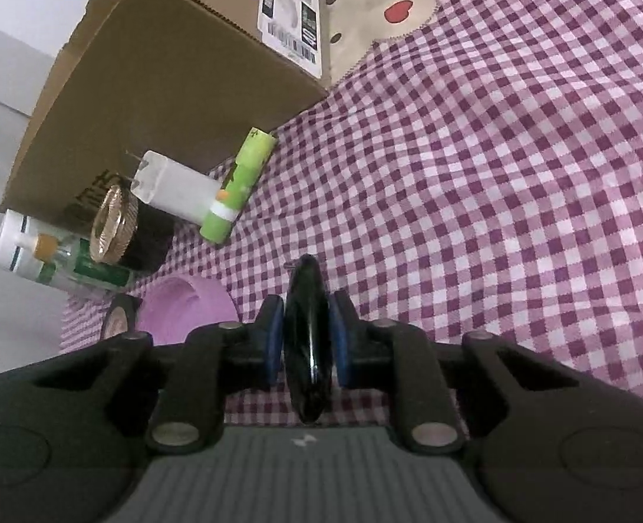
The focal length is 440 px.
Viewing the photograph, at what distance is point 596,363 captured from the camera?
12.8 cm

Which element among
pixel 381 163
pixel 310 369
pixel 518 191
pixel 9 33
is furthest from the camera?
pixel 9 33

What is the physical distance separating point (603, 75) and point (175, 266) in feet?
0.957

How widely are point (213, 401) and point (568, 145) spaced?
0.509 ft

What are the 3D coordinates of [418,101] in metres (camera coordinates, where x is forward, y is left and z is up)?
(0.205, -0.049, 0.079)

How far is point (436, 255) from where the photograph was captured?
0.181 meters

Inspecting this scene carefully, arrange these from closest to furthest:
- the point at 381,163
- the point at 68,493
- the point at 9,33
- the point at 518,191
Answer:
1. the point at 68,493
2. the point at 518,191
3. the point at 381,163
4. the point at 9,33

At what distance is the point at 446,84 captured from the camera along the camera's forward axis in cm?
19.5

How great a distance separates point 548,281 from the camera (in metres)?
0.146

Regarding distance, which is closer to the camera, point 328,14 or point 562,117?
point 562,117

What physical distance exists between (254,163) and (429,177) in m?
0.114

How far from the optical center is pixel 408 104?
0.209m

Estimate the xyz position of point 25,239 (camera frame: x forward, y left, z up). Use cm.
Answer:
(29.9, 24.1, 1.3)

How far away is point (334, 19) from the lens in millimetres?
271

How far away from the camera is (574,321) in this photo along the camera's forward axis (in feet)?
0.447

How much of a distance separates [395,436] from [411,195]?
0.484 ft

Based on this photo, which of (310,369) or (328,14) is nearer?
(310,369)

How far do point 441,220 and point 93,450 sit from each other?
161 mm

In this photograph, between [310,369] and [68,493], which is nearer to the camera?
[68,493]

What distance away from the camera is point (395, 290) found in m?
0.190

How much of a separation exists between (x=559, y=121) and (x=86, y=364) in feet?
0.587

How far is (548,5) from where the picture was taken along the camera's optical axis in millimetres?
160

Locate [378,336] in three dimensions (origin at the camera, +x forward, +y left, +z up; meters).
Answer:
(0.107, -0.014, -0.019)
